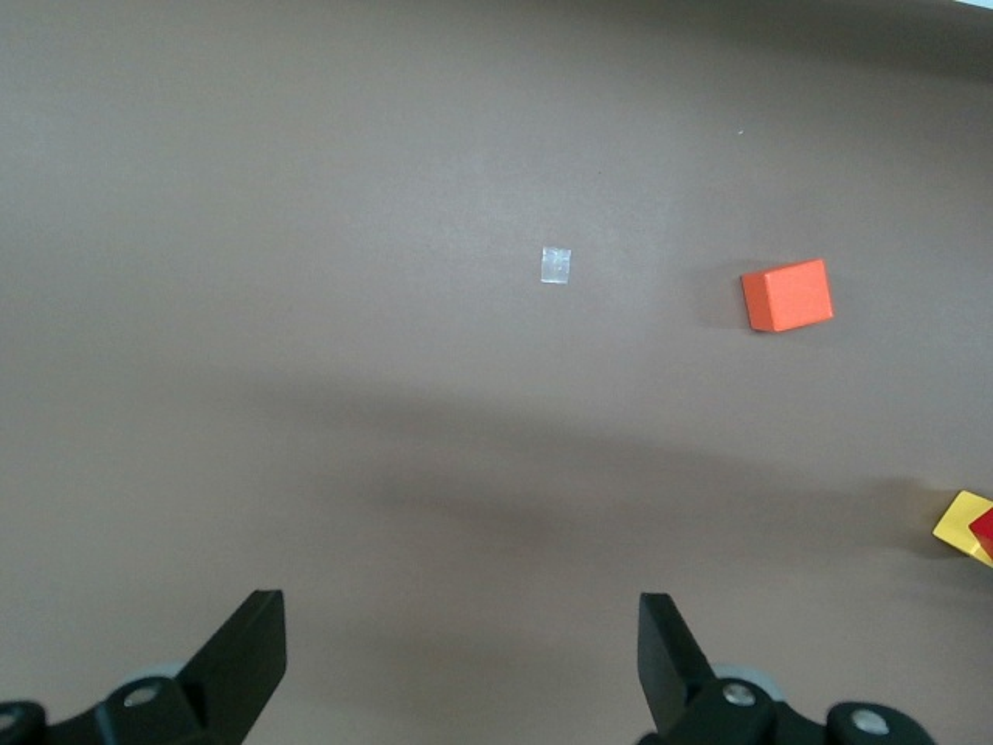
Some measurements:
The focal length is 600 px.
Robot self-check: advance 20 cm in gripper direction; still short of the orange cube located at (787, 295)? yes
If I want the fingers aimed exactly at the orange cube located at (787, 295), how do I shift them without going forward? Round it. right by 24 cm; up by 10 cm
